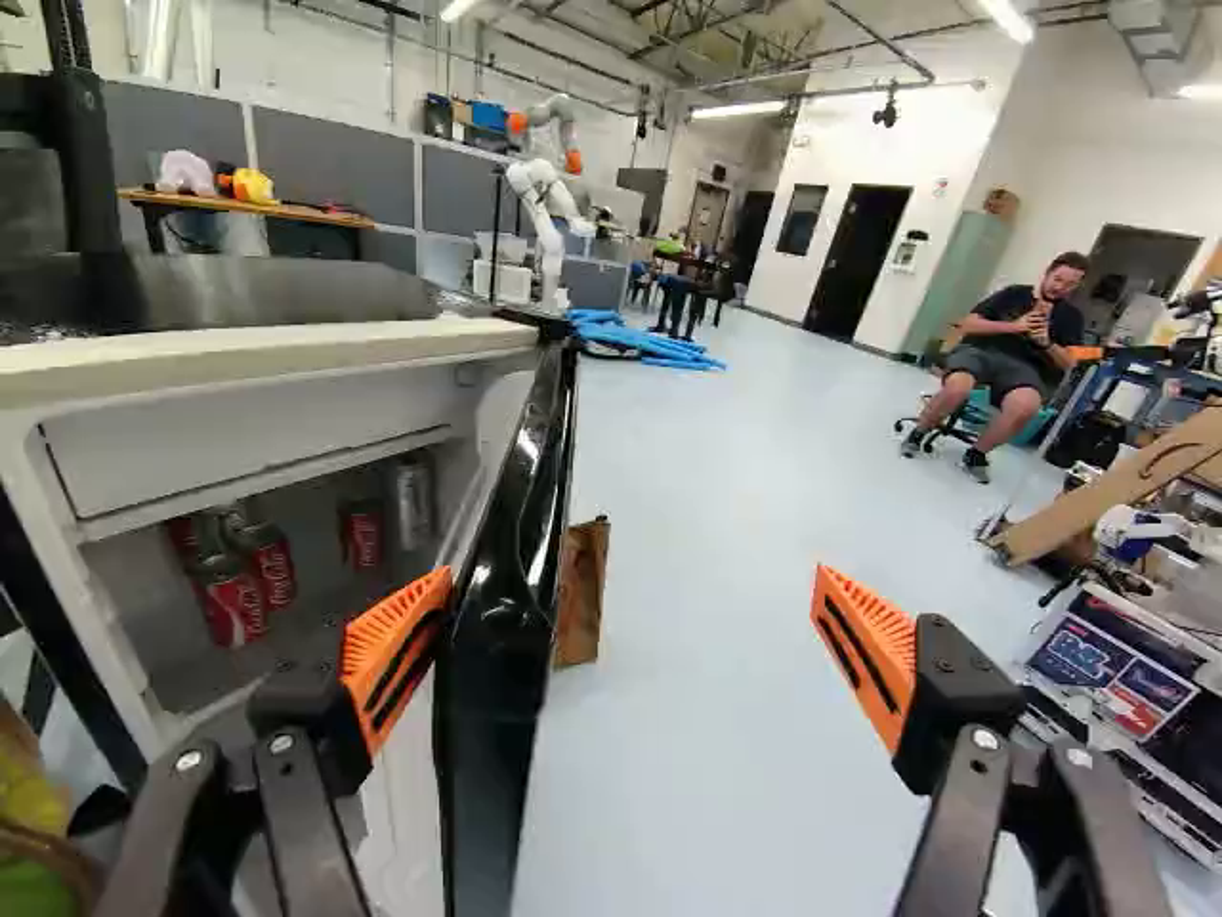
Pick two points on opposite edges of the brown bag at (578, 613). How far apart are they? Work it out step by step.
Actual size ~ 34.7 cm
Endpoints: (574, 663), (587, 522)
Size in the image = sqrt((587 - 574)**2 + (663 - 522)**2) = 142 px
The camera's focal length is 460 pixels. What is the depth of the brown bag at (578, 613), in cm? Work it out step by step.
Distance from the camera = focal length * actual size / size in the image = 460 * 34.7 / 142 = 112.4 cm
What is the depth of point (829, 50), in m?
6.063
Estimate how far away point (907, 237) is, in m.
5.988
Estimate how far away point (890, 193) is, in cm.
614.4
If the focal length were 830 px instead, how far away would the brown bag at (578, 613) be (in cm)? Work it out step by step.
Distance from the camera = focal length * actual size / size in the image = 830 * 34.7 / 142 = 202.8 cm
